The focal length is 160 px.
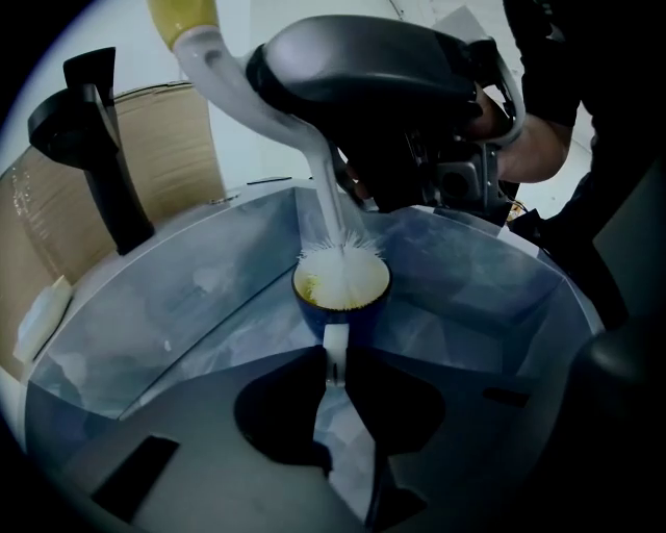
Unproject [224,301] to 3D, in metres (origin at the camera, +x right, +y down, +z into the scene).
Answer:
(-0.139, 0.044, 0.176)

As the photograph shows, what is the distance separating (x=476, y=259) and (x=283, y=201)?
240 mm

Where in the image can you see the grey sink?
(155, 312)

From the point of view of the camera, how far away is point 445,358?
137 millimetres

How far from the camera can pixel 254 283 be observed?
0.209 metres

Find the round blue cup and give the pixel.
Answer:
(341, 304)

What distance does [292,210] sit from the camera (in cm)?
22.5

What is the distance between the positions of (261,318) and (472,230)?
25.4cm

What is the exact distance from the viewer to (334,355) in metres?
0.098

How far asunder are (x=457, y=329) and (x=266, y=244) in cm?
27.8

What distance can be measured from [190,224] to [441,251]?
25.5cm

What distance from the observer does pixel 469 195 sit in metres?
0.080

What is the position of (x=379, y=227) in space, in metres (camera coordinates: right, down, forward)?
(0.053, -0.044, 0.168)

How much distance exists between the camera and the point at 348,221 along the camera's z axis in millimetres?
188

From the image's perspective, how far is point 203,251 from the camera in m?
0.138

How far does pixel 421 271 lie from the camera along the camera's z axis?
164 mm

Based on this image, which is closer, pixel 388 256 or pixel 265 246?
pixel 388 256

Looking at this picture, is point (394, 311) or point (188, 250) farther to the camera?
point (394, 311)

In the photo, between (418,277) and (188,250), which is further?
(418,277)
